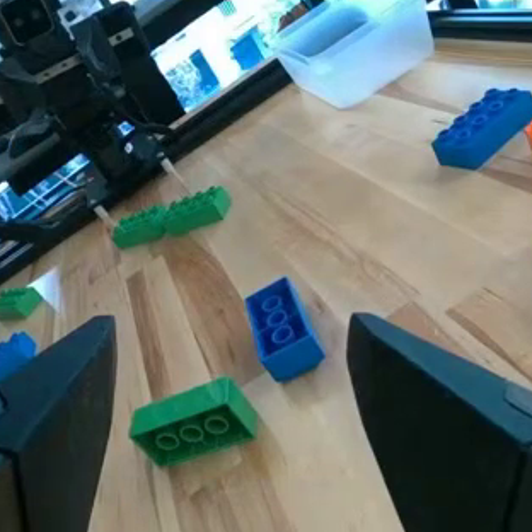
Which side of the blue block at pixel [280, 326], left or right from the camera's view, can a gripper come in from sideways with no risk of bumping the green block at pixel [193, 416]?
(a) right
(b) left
(a)
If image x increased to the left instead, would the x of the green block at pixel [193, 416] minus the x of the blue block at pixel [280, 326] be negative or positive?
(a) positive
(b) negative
(a)
